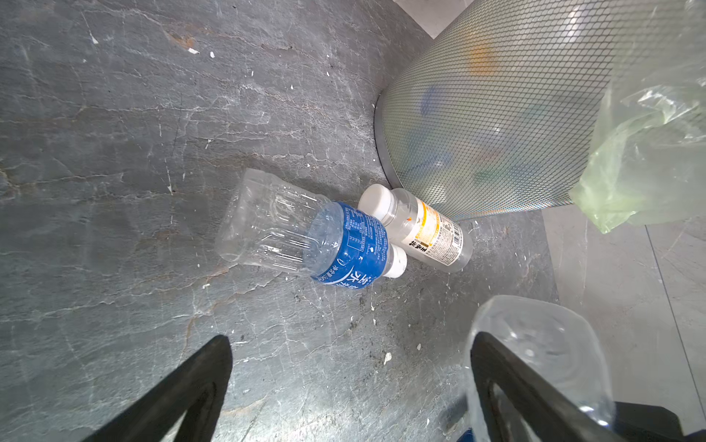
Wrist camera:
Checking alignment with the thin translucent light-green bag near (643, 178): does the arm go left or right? right
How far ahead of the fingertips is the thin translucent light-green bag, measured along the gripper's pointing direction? 9.4 centimeters
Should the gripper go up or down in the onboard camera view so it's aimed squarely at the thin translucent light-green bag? up
